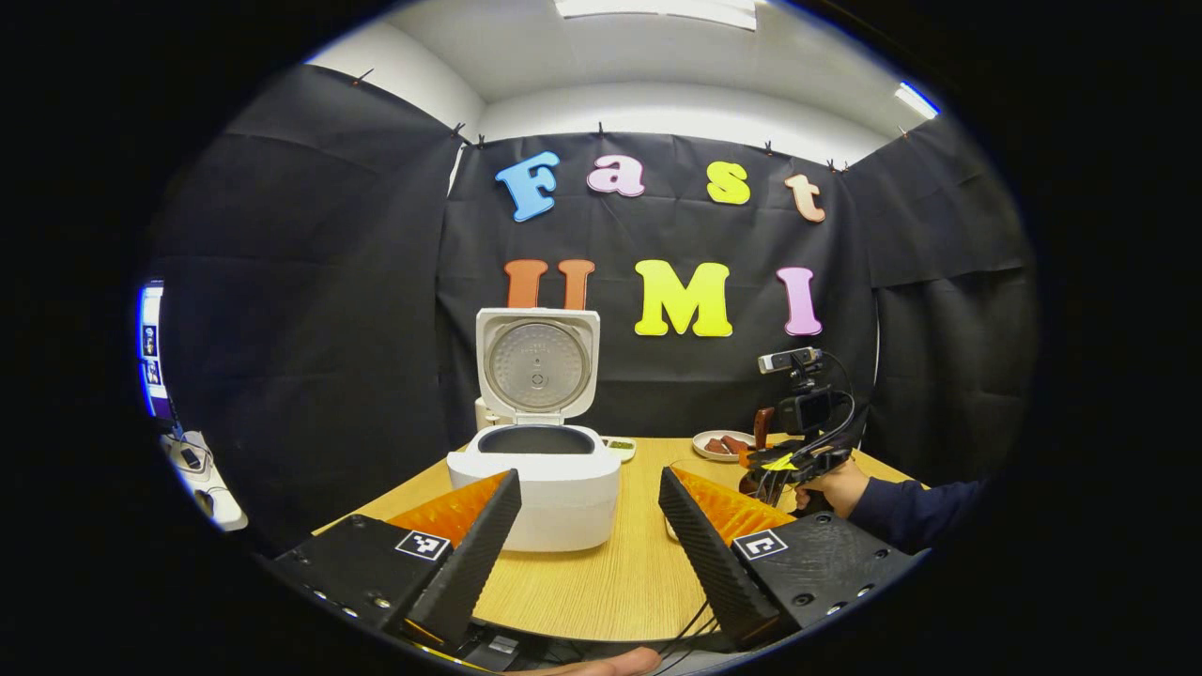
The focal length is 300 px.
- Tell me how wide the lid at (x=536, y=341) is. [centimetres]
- 22.1 cm
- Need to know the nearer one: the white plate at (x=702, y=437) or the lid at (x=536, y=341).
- the lid
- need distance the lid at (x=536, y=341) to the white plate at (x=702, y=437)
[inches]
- 22.1 in
